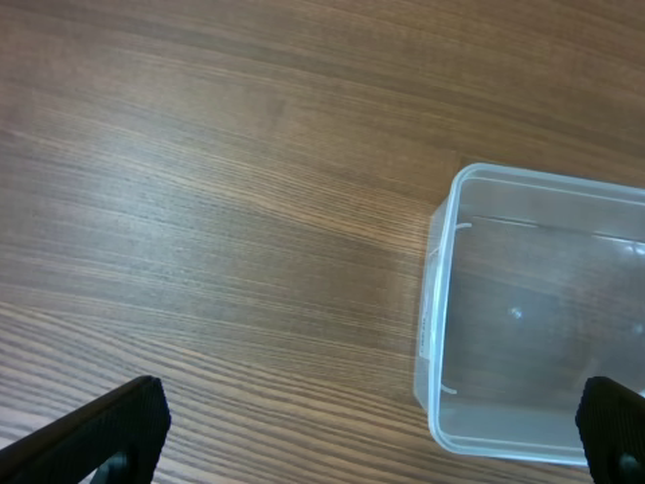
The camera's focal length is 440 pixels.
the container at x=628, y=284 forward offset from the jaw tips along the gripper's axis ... 27 centimeters
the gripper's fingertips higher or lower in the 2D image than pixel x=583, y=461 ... higher
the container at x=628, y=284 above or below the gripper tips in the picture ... above
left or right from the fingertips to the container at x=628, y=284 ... right
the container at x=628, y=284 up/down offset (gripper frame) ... 14 centimeters down
